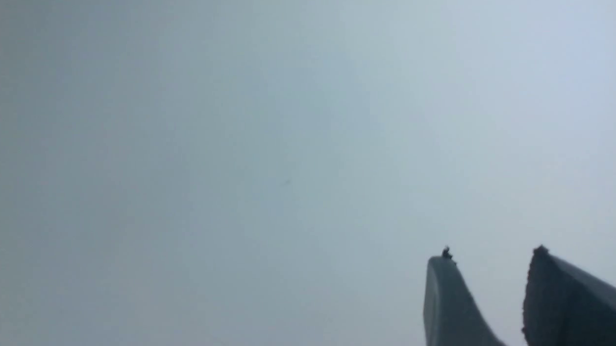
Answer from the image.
the spot at pixel (509,43) camera range - 14.8 in
depth reading for the spot at pixel (450,21) - 14.6 in
camera-to-spot at pixel (201,64) distance - 14.1 in
estimated depth of the spot at pixel (293,238) - 14.5 in
